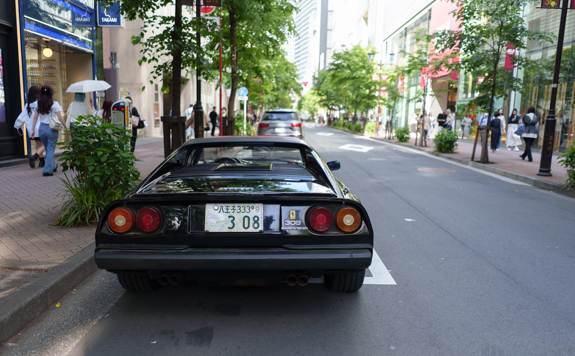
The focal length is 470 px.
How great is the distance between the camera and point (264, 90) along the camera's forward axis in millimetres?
44281

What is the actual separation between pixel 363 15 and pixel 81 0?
204 feet

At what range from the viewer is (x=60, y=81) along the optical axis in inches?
609

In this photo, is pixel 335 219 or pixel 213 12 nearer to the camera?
pixel 335 219

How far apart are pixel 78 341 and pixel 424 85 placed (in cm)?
2891

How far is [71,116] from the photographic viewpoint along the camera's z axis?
33.2ft

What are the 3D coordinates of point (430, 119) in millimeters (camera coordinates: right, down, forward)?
(9463, -3833, 30922)

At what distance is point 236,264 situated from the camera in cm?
301

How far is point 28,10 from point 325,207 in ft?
39.5

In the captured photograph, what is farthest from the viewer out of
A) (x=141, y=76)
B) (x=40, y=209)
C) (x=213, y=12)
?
(x=141, y=76)

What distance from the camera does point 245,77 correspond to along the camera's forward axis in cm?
2320

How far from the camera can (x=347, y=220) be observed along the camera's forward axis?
3.18 m

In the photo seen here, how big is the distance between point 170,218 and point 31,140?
1092 centimetres

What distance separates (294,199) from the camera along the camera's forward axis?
3109 mm

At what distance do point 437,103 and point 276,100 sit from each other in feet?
111

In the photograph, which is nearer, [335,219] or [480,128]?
[335,219]

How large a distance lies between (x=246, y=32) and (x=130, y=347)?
1595 centimetres

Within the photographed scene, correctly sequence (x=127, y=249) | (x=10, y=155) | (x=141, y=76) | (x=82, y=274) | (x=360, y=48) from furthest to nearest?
(x=360, y=48)
(x=141, y=76)
(x=10, y=155)
(x=82, y=274)
(x=127, y=249)

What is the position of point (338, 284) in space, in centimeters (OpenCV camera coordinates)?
(41, 85, 374)

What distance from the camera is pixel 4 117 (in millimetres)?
11164

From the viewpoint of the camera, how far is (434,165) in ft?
48.7

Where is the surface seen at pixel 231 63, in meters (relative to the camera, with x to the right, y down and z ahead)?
(-2.20, -4.48, 18.28)

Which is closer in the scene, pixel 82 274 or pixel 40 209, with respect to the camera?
pixel 82 274
